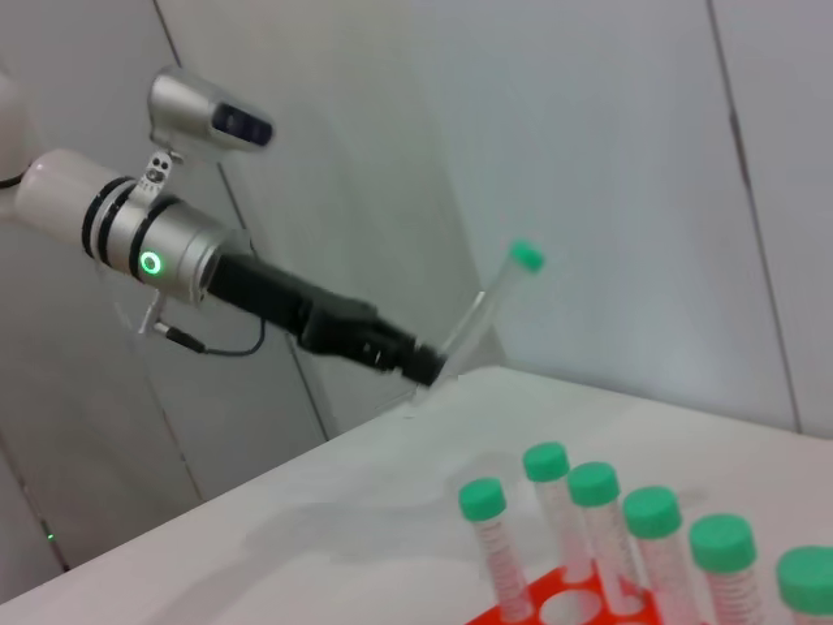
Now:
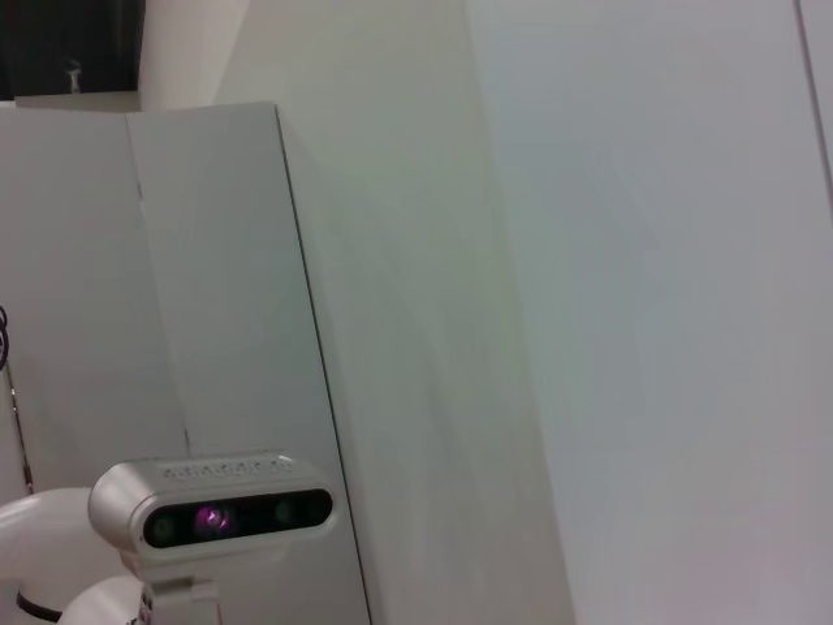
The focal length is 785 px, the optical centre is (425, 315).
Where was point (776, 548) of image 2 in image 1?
[647, 195]
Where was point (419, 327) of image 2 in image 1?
[312, 100]
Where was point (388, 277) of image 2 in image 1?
[271, 55]
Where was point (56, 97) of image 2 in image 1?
out of view
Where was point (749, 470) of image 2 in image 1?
[620, 132]
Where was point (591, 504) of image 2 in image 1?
[494, 214]
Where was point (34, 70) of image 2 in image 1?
out of view
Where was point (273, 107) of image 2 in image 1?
out of view
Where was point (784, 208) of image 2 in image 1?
out of view
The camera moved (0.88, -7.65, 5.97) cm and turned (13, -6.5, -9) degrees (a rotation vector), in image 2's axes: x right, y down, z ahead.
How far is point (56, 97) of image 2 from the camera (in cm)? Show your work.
In image 1: out of view, so can't triangulate
Depth ≈ 338.8 cm
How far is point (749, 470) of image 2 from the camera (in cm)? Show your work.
In image 1: (620, 132)
Lens distortion: small
With the camera's turn undone = (620, 132) rotated by (-13, 6.5, 9) degrees = (725, 350)
Disparity in y = 350 - 470 = -120 px
Pixels from centre = 350 - 315 = 35 px
Depth = (focal length × move down - pixels from centre × move ahead) / disparity = (785 × (-7.65) - 35 × 5.97) / (-120) = (-6005.25 - 208.95) / (-120) = -6214.2 / (-120) = 51.8 cm
